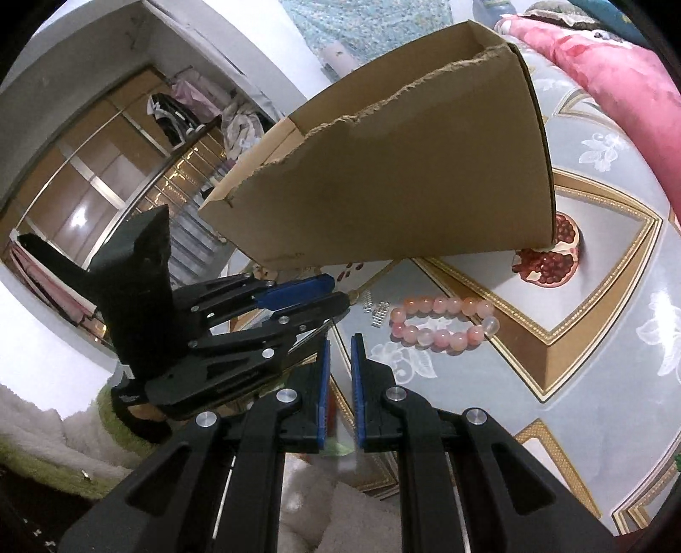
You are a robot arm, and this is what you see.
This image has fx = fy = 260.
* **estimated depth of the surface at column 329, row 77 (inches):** 68
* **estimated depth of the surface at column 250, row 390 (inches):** 5
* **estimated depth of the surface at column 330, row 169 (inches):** 5
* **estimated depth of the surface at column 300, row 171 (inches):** 6
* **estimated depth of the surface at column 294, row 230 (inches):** 8
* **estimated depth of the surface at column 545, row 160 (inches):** 3
